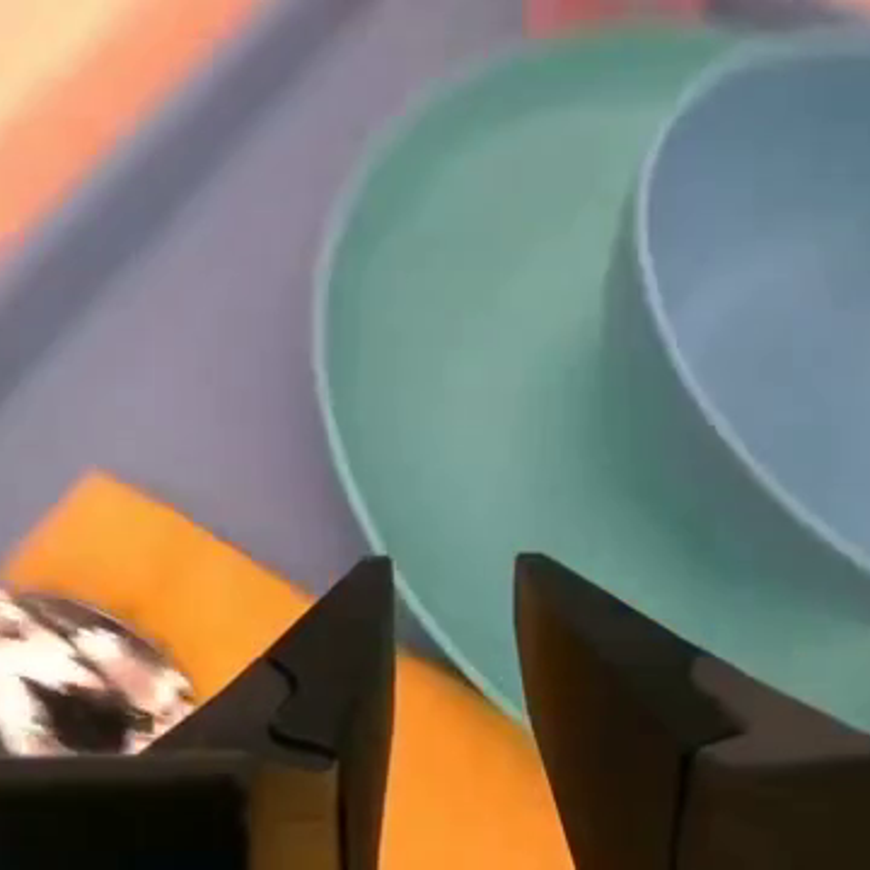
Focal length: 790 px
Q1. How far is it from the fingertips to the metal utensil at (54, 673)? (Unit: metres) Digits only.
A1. 0.113

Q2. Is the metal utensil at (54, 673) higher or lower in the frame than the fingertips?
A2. lower

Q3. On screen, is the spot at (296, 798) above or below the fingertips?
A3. below

